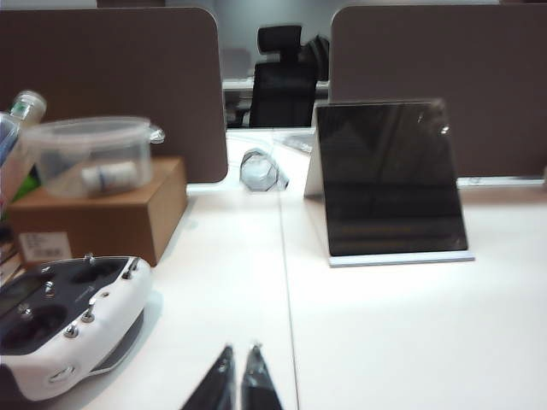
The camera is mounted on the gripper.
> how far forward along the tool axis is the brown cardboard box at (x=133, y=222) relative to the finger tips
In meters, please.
0.356 m
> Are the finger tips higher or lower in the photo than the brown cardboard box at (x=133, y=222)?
lower
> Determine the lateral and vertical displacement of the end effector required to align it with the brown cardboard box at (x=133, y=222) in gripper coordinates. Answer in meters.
0.181 m left, then 0.178 m down
